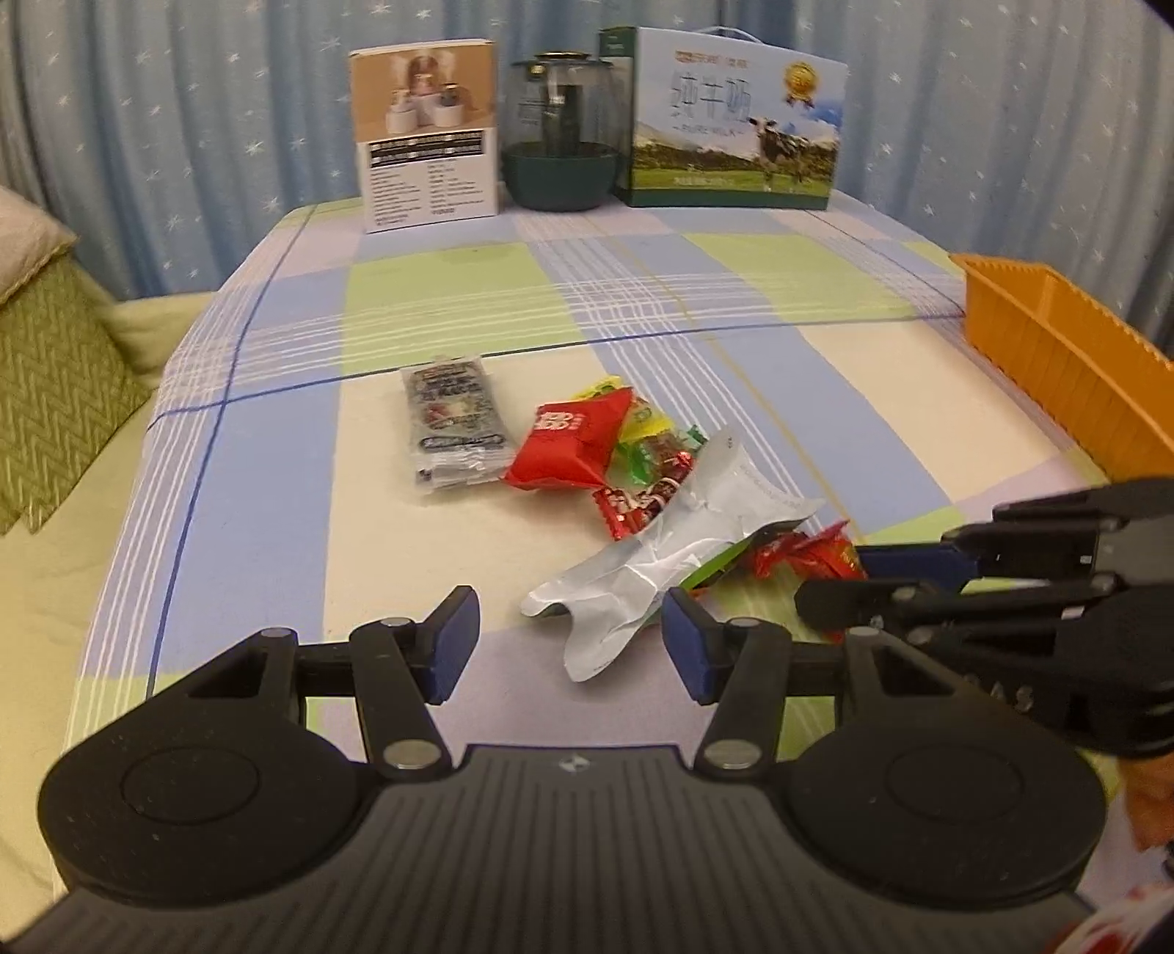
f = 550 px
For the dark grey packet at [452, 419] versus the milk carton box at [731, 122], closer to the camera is the dark grey packet.
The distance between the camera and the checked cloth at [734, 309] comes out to 0.369 metres.
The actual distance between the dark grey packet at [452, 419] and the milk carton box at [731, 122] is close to 0.492 metres.
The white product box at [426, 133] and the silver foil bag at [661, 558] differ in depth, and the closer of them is the silver foil bag.
